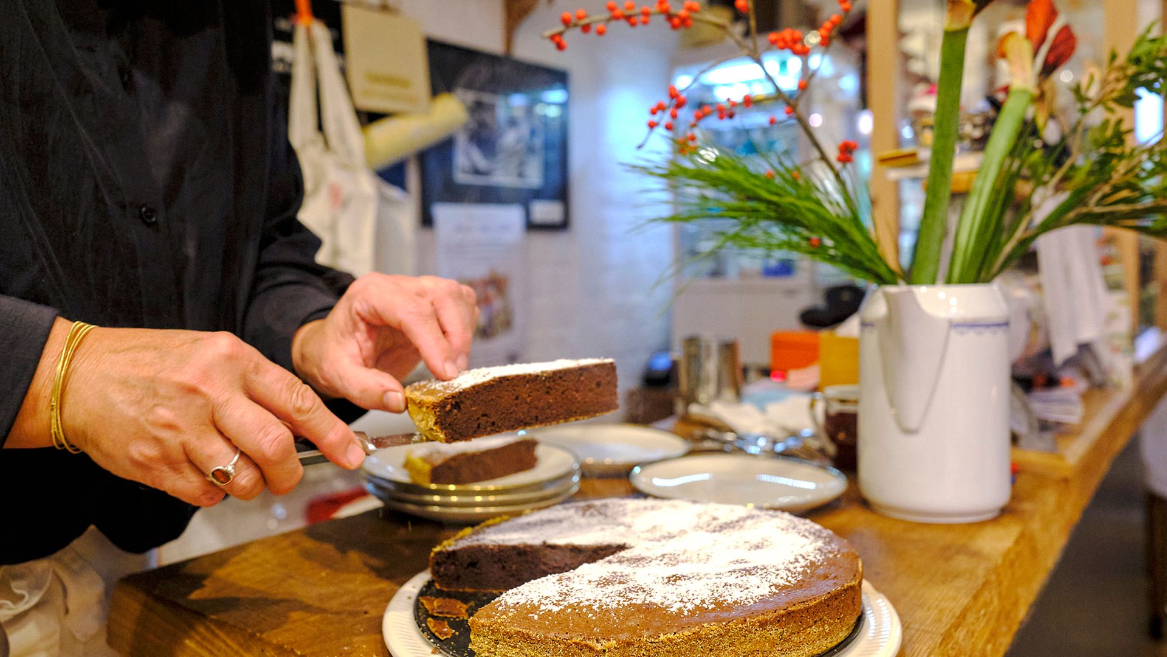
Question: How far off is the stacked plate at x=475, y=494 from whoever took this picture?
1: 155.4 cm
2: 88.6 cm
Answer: 2

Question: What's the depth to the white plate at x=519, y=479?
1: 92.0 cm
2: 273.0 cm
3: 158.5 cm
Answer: 1

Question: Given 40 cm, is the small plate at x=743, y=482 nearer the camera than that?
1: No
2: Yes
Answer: 1

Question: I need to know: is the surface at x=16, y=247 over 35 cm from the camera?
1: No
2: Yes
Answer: 2

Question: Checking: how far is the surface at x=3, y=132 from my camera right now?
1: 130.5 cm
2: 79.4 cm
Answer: 2

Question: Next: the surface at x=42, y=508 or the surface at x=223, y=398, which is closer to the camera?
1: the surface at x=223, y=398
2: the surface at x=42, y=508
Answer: 1

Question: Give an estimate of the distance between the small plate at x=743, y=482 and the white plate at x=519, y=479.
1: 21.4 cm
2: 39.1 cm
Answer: 1

